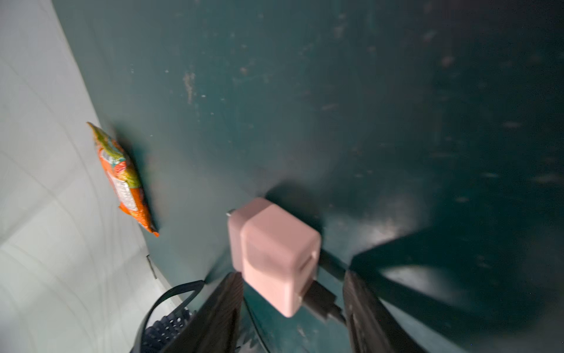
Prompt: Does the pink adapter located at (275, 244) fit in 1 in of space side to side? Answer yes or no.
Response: No.

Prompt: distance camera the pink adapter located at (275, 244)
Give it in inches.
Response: I'd say 3.5 in.

